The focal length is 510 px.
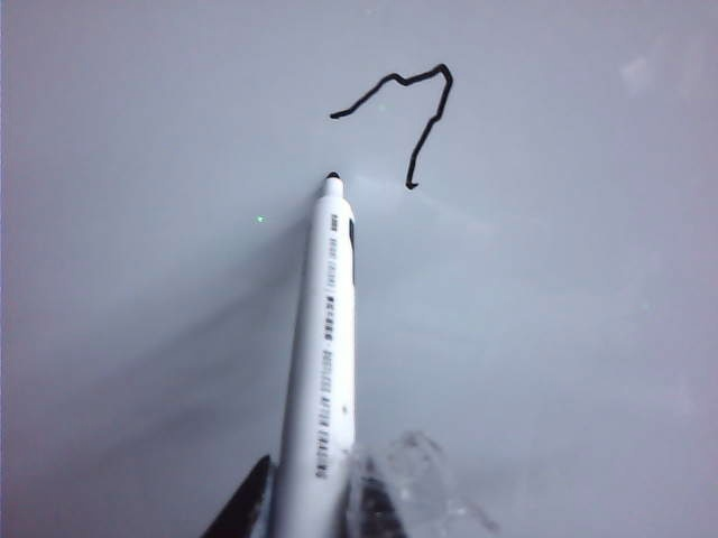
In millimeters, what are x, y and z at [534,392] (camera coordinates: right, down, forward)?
(59, 44, 178)

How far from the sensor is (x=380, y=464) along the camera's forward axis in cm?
9.3

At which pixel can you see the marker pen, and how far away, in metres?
(322, 369), 0.107 metres

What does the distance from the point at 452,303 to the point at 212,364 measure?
106mm

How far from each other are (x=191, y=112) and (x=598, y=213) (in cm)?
14.3

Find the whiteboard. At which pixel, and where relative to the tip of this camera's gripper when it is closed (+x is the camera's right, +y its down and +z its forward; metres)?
[583,337], offset (0.081, -0.014, 0.072)

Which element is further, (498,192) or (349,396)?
(498,192)

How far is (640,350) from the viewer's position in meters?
0.165

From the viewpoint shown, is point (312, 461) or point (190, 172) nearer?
point (312, 461)

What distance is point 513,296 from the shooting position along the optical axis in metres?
0.171

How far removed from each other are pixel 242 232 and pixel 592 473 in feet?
0.504

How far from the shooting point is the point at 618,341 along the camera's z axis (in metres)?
0.165

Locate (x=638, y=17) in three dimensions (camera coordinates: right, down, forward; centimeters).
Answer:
(7.5, -6.8, 14.0)

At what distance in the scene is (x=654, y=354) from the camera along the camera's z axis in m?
0.164

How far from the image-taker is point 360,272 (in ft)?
0.608

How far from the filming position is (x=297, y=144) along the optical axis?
17.8 cm

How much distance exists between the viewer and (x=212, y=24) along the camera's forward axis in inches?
6.95

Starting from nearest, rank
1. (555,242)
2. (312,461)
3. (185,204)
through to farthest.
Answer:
(312,461) < (555,242) < (185,204)
